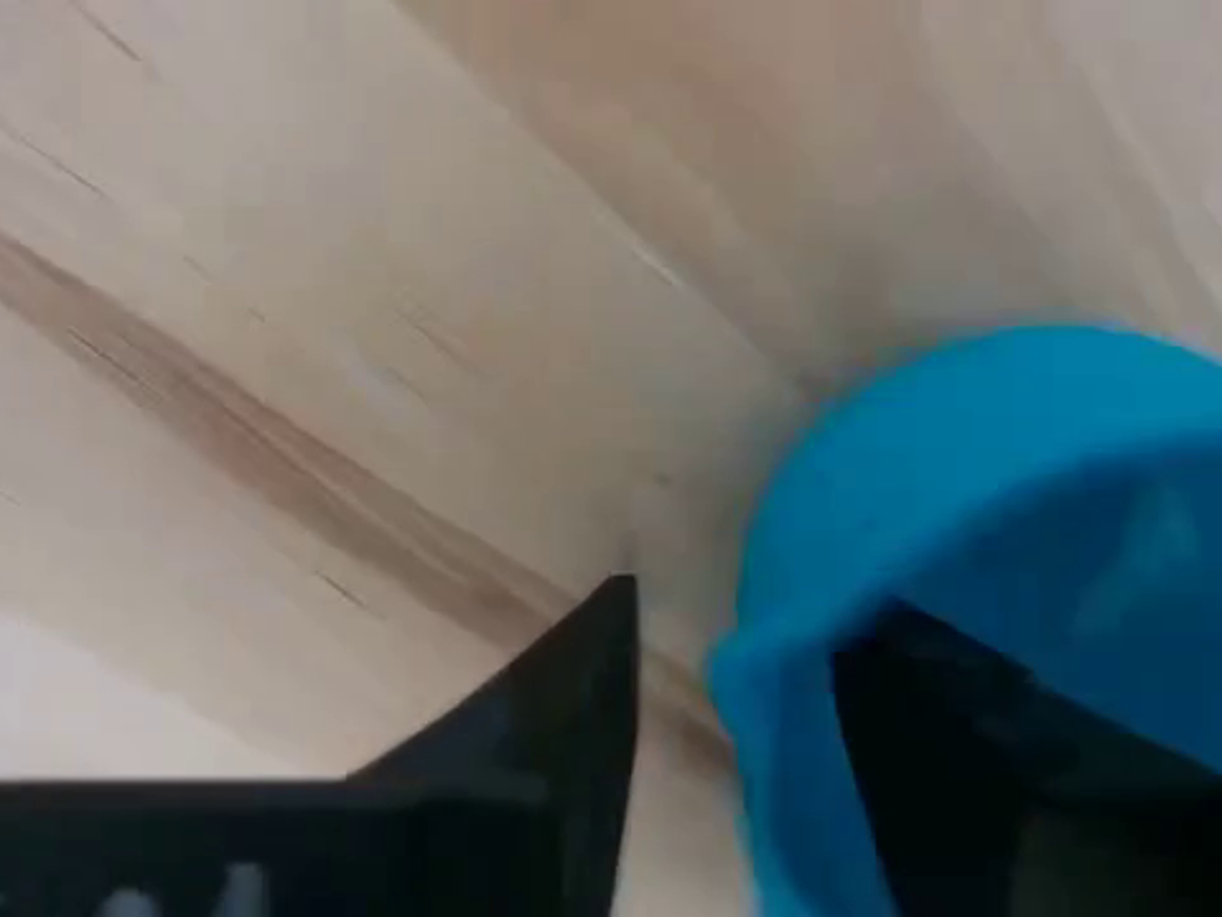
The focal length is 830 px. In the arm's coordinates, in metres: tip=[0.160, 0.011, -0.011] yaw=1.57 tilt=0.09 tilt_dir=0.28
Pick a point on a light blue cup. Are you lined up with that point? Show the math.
Light blue cup: at (1080, 561)
Where the gripper would land: (740, 587)
Error right in the image ≈ 0.047 m
Error up in the image ≈ 0.003 m
Image right, in the arm's axes = (cos(yaw), sin(yaw)) = (cos(1.57), sin(1.57)) = (0.001, 1.000)
Image up, in the arm's axes = (-sin(yaw), cos(yaw)) = (-1.000, 0.001)
Move = error right × image right + error up × image up = 0.047 × (0.001, 1.000) + 0.003 × (-1.000, 0.001) = (-0.003, 0.047) m
Target = tip + move = (0.160, 0.011) + (-0.003, 0.047) = (0.157, 0.058) m
Distance to move = √((-0.003)² + 0.047²) = 0.047 m
Lined up (within 0.02 m)? 0.047 ≥ 0.02, so no
